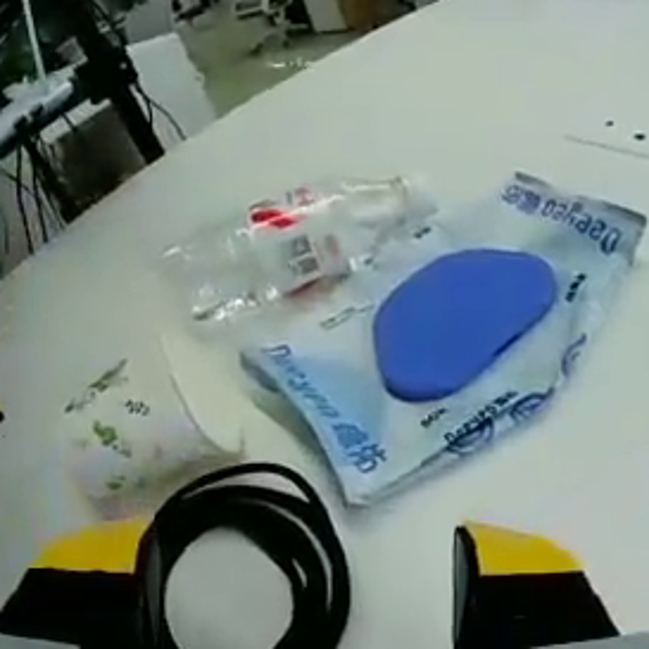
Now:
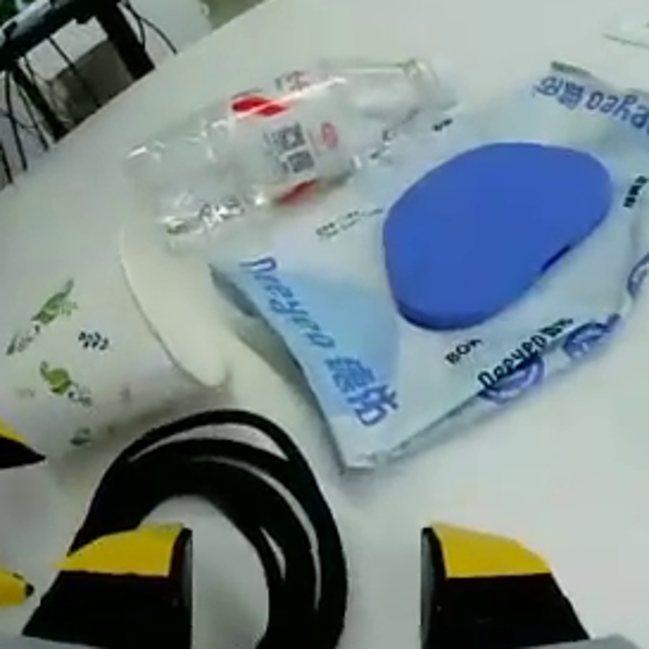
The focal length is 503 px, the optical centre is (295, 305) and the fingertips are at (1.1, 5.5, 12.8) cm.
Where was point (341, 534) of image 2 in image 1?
[346, 554]
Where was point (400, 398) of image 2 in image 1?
[388, 453]
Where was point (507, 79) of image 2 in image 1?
[479, 187]
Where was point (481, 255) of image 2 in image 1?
[449, 344]
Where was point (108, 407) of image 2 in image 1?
[143, 460]
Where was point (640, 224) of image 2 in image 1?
[577, 314]
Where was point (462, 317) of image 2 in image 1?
[433, 391]
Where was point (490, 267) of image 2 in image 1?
[455, 353]
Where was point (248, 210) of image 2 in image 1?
[263, 303]
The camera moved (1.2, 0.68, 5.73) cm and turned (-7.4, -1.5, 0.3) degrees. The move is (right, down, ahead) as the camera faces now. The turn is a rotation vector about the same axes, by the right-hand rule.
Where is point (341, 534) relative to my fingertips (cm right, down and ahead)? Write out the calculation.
Same point in image 1: (346, 554)
Lens distortion: too large to triangulate
Depth by eye ≈ 14.2 cm
Right of the camera ≈ 1.4 cm
Down from the camera ≈ 7.0 cm
Offset = (right, down, depth) - fingertips = (1.4, 7.0, 14.2) - (1.1, 5.5, 12.8) = (0.3, 1.5, 1.4) cm
Between the fingers? maybe
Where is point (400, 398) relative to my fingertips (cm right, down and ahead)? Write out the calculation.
Same point in image 1: (388, 453)
Lens distortion: too large to triangulate
Depth by eye ≈ 15.3 cm
Right of the camera = (x - centre x) * depth / focal length = (400 - 295) * 15.3 / 503 = 3.2 cm
Down from the camera = (y - centre y) * depth / focal length = (398 - 305) * 15.3 / 503 = 2.8 cm
Offset = (right, down, depth) - fingertips = (3.2, 2.8, 15.3) - (1.1, 5.5, 12.8) = (2.1, -2.7, 2.5) cm
Between the fingers? no
